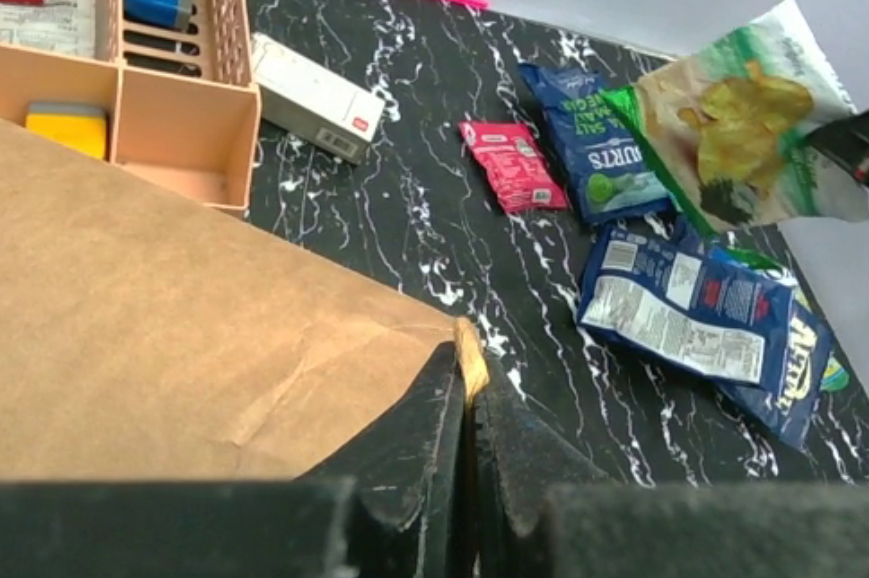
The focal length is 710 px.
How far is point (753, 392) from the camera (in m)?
0.65
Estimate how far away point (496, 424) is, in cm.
10.0
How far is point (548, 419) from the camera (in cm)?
55.3
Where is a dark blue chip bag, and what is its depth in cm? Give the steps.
Location: (702, 315)
Edge pixels: (583, 273), (785, 342)
Apparent size = √((785 - 583)² + (342 - 273)²) = 213 px
Real size ≈ 19.0 cm
Distance from the camera = focal length · real size / apparent size = 710 · 19.0 / 213 = 63.3 cm
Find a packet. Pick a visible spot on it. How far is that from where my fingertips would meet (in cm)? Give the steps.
Where the fingertips would meet: at (468, 365), depth ≈ 14.9 cm
Packet: at (616, 185), depth ≈ 72.2 cm
Forward = object depth - fingertip depth = 72.2 - 14.9 = 57.3 cm
Right of the fingertips ≈ 14.4 cm
Down from the fingertips ≈ -11.1 cm
Total distance = √(forward² + right² + down²) = √(57.3² + 14.4² + (-11.1)²) = 60.1 cm
